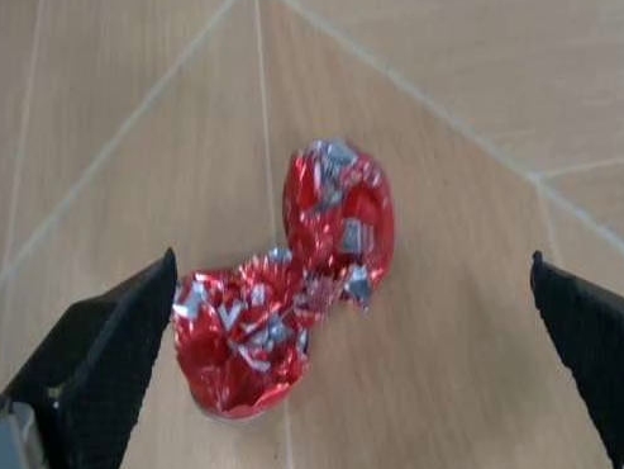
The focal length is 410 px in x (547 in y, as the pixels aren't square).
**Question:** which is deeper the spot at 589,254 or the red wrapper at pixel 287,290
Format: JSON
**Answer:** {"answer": "spot at 589,254"}

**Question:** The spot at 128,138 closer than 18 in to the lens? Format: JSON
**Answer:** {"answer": true}

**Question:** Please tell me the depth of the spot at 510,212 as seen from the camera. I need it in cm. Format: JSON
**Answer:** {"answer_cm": 22}

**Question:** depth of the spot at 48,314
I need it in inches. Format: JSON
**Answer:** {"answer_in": 9}

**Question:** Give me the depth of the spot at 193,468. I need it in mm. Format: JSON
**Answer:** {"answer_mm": 191}

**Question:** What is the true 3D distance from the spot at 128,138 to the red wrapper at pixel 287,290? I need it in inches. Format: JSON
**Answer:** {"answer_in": 6}

